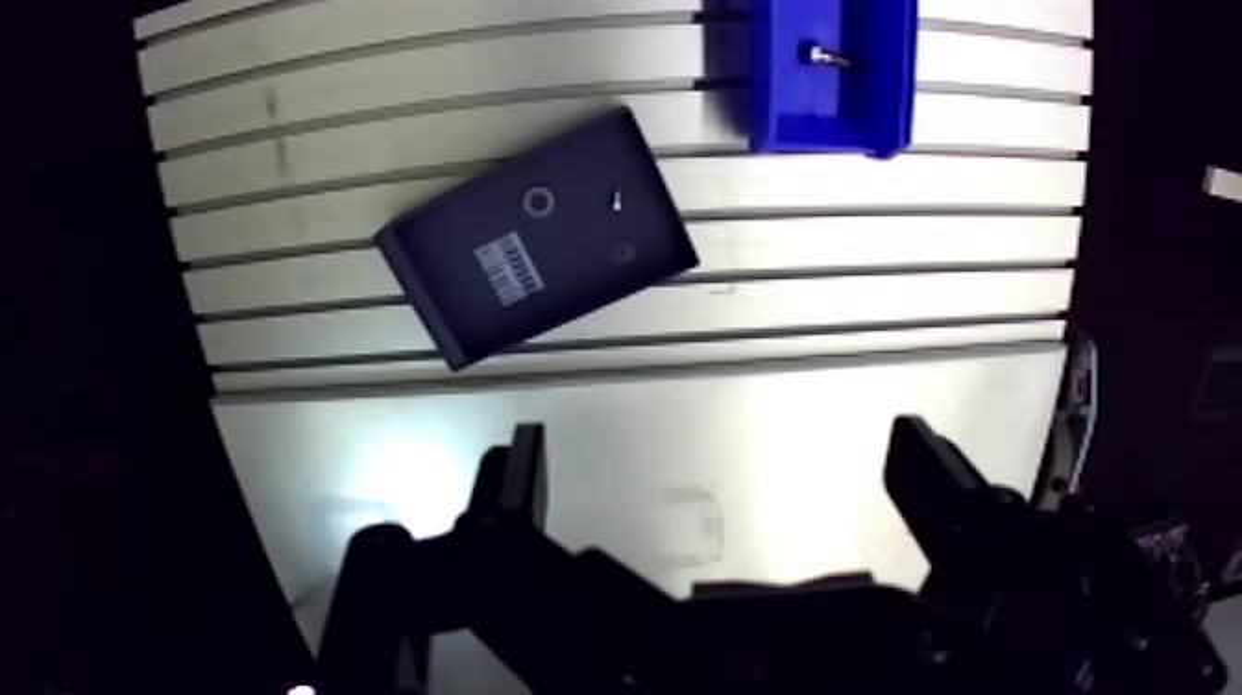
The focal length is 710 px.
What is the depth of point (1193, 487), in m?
1.744
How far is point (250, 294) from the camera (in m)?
0.555
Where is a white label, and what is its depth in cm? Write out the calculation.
Pixel: (501, 254)
Edges: (495, 241), (524, 296)
Span in the image = √((524 - 495)² + (296 - 241)²) = 62 px
Actual span ≈ 4.9 cm
Distance = focal length × actual span / span in the image = 710 × 4.9 / 62 = 56.1 cm
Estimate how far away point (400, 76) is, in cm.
48.0
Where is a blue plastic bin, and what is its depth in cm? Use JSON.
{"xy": [825, 108], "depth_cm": 48.5}
